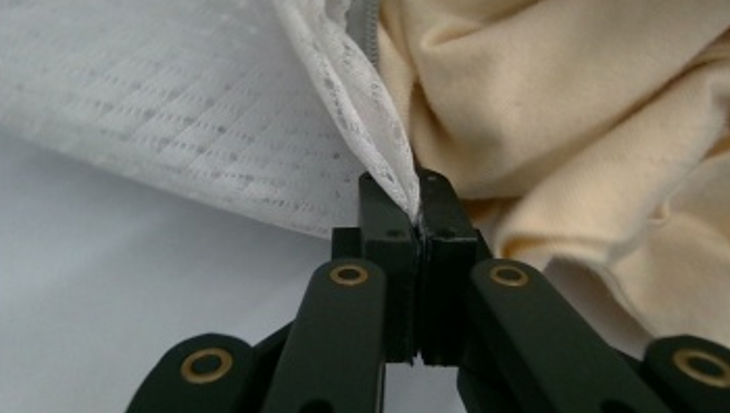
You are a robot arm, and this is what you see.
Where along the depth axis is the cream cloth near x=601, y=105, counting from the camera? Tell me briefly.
Estimated at 126 mm.
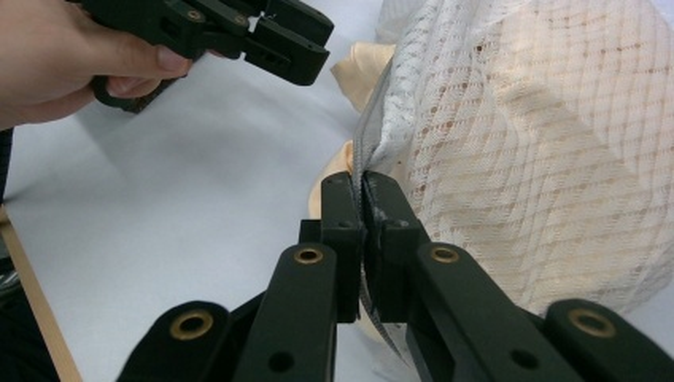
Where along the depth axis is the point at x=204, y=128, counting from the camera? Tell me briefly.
Estimated at 296 mm.
